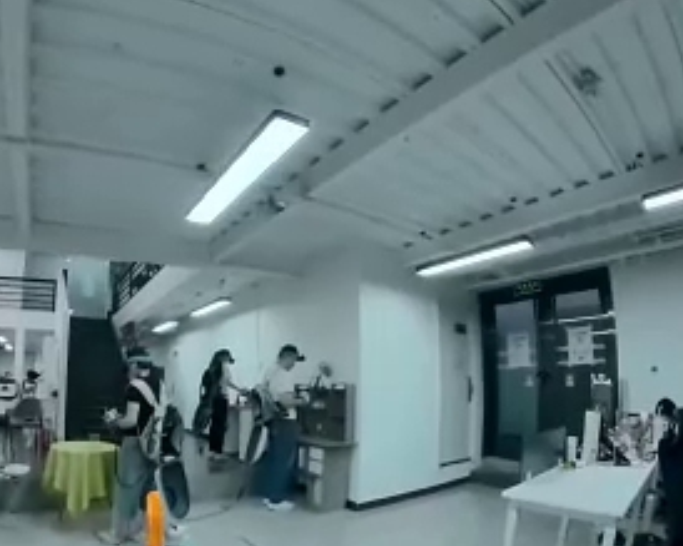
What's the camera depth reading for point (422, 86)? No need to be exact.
about 2.3 meters
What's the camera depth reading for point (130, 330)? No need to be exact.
about 5.1 meters
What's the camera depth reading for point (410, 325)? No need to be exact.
about 4.6 meters
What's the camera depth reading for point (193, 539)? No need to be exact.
about 2.3 meters
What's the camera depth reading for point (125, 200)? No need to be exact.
about 2.9 meters
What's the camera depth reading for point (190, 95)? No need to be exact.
about 2.0 meters
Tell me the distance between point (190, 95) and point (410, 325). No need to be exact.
about 3.4 meters
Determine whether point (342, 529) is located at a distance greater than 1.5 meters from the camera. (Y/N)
Y
